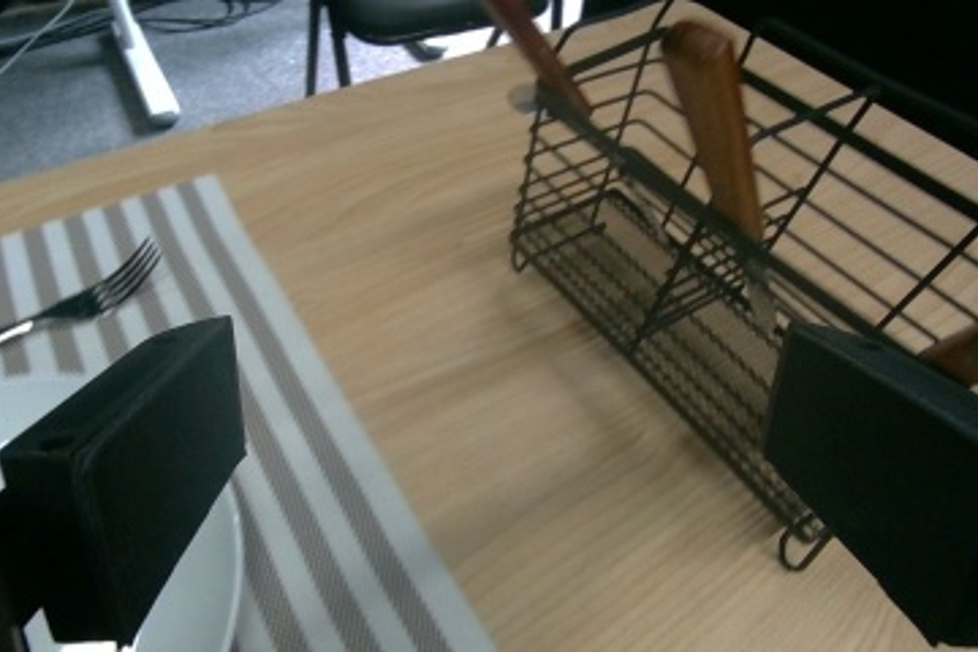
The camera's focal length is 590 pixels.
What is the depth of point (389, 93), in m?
0.457
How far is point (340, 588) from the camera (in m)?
0.238
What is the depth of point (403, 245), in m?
0.358
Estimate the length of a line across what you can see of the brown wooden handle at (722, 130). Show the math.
True span ~ 1.4 cm
Edge pixels: (693, 138), (745, 124)
Span in the image = sqrt((745 - 693)**2 + (138 - 124)**2) = 54 px
